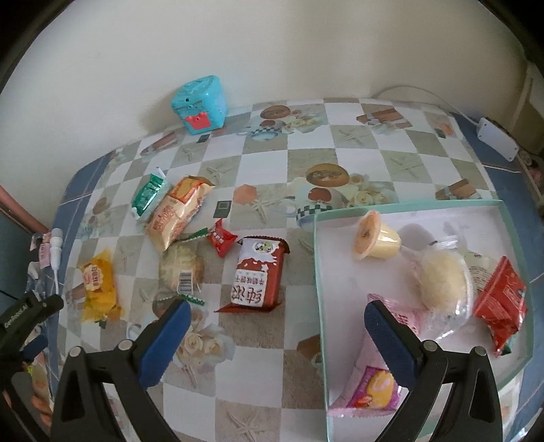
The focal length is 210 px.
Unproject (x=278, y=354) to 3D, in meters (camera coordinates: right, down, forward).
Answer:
(0.002, 0.104, 0.170)

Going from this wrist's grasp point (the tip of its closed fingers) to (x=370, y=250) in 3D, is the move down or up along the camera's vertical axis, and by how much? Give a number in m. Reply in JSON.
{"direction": "up", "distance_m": 0.028}

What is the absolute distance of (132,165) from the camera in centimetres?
34.0

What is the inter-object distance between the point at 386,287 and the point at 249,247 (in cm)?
13.5

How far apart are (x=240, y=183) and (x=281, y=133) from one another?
0.357 ft

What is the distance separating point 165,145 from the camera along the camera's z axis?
341 millimetres

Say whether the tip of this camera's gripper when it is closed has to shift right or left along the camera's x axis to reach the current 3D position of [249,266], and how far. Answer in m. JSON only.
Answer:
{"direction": "left", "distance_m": 0.025}

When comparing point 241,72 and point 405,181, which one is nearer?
point 405,181

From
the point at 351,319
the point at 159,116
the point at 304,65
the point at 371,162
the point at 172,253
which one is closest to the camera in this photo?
the point at 351,319

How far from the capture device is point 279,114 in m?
0.31

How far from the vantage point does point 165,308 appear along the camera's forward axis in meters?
0.20

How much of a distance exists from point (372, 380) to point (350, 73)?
439mm

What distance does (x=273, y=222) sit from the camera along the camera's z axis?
22.6 centimetres

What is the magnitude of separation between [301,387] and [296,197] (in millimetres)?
199

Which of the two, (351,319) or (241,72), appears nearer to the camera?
(351,319)

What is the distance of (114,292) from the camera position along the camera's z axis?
0.21 metres

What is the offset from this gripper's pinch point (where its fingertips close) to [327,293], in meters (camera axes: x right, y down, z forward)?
(0.047, 0.013, 0.055)

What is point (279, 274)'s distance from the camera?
18.7cm

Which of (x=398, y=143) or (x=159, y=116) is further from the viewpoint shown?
(x=159, y=116)

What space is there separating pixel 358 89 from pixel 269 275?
376 millimetres

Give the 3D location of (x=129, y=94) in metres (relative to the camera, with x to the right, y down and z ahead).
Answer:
(-0.312, -0.310, 0.281)

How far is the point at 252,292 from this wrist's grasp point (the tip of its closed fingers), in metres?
0.05

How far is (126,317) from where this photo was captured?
205 mm

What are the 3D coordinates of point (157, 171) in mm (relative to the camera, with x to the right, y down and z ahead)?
(-143, -83, 216)

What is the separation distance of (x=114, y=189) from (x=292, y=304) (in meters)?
0.40

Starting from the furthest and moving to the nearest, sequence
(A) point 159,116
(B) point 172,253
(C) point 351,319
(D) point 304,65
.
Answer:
1. (A) point 159,116
2. (D) point 304,65
3. (B) point 172,253
4. (C) point 351,319

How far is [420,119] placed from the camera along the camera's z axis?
26.6cm
